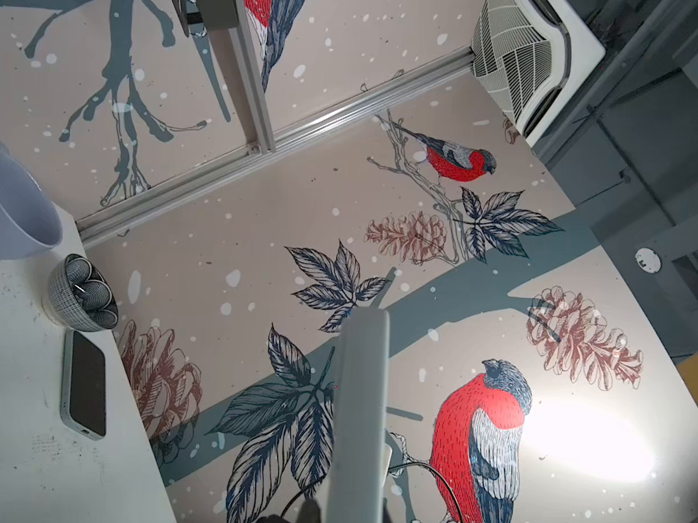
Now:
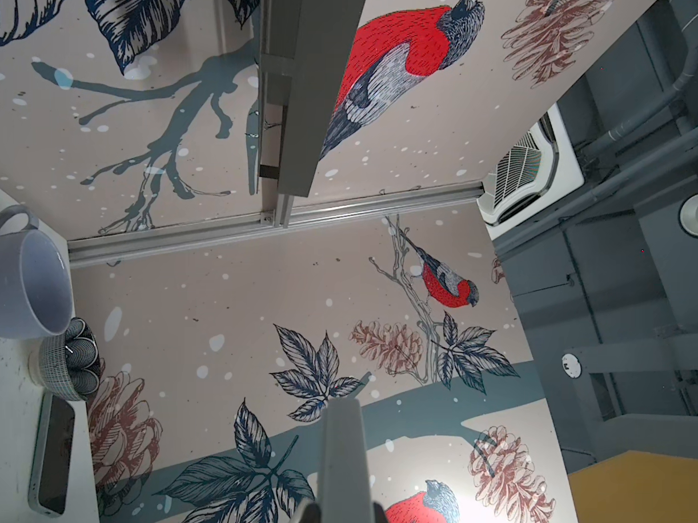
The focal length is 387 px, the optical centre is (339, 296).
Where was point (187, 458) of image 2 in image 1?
[230, 393]
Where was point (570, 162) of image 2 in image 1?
[584, 38]
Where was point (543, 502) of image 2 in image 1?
[627, 356]
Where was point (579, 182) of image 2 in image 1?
[601, 55]
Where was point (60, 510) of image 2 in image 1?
[100, 432]
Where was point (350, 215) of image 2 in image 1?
[339, 123]
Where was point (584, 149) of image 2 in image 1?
[596, 18]
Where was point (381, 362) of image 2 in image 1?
[404, 254]
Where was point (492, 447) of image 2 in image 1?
[550, 311]
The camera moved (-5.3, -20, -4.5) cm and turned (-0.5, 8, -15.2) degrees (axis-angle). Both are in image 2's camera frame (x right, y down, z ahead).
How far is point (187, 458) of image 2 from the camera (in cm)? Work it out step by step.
Match in image 1: (230, 393)
Lens distortion: small, but non-square pixels can throw off triangulation
Estimated depth ≈ 74.6 cm
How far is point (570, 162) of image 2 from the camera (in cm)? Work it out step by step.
Match in image 1: (584, 38)
Lens distortion: small, but non-square pixels can throw off triangulation
Estimated depth ≈ 207.2 cm
